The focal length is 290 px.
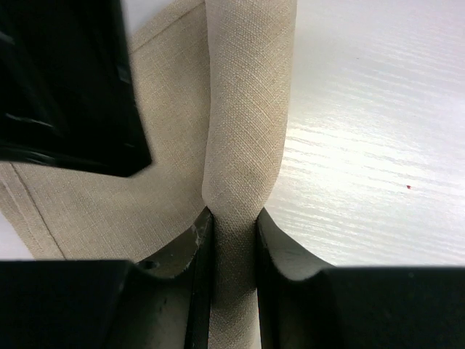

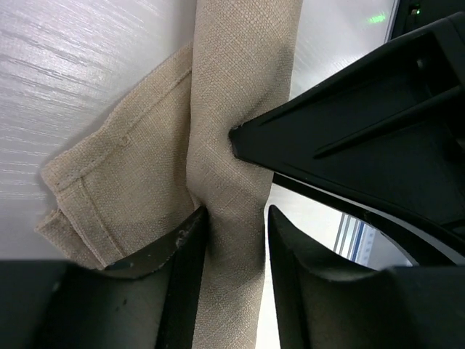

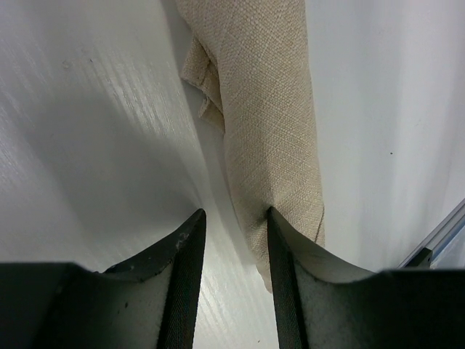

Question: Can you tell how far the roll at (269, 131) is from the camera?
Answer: 12.4 cm.

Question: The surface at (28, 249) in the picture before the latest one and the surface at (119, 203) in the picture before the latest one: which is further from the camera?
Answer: The surface at (119, 203) in the picture before the latest one.

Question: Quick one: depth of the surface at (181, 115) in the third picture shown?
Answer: 12.6 cm.

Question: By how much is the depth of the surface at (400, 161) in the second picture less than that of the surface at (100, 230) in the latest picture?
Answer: 2.6 cm.

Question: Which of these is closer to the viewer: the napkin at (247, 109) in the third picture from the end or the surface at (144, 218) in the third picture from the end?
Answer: The napkin at (247, 109) in the third picture from the end.

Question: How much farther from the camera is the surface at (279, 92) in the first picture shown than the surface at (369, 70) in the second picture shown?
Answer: 3.6 cm.

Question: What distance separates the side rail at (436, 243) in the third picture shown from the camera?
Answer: 41.0 cm.

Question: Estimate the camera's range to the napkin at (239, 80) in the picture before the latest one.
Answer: 12.3 cm.

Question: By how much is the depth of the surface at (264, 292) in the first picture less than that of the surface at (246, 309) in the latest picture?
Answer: 10.9 cm.

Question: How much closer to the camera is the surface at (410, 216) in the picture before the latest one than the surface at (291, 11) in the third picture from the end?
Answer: 4.8 cm.

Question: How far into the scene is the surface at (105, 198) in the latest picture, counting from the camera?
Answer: 11.8 cm.

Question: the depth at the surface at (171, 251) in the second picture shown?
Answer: 8.9 cm.

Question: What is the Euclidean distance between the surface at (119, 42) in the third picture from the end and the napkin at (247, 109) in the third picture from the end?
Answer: 6.8 cm.

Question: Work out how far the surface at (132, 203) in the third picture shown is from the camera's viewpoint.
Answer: 12.6 cm.

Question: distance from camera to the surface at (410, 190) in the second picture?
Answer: 9.2 cm.

